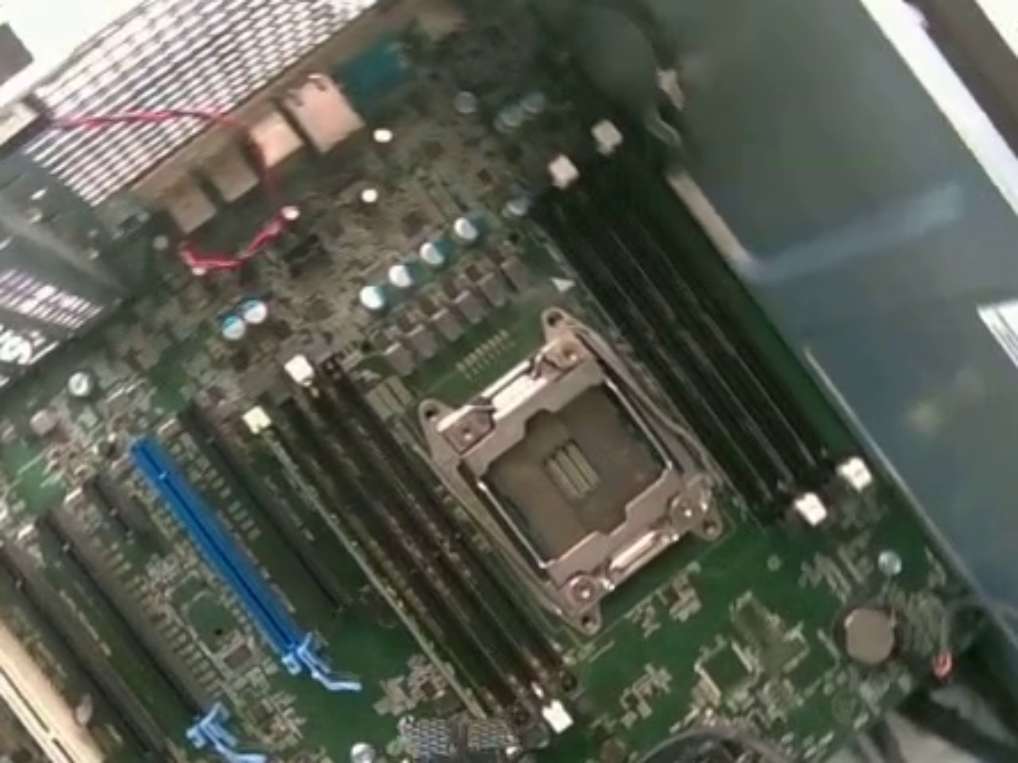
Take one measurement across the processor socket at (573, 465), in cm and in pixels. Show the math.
Real size ≈ 8.6 cm
Opposite edges: (503, 375), (649, 561)
Size in pixels = sqrt((649 - 503)^2 + (561 - 375)^2) = 236 px
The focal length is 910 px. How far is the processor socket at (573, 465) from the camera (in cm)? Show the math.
Distance from the camera = focal length * real size / size in pixels = 910 * 8.6 / 236 = 33.2 cm
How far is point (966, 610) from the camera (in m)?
0.332
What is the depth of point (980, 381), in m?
0.252
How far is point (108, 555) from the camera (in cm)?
32.4
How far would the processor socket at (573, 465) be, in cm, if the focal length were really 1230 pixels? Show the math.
Distance from the camera = focal length * real size / size in pixels = 1230 * 8.6 / 236 = 44.8 cm
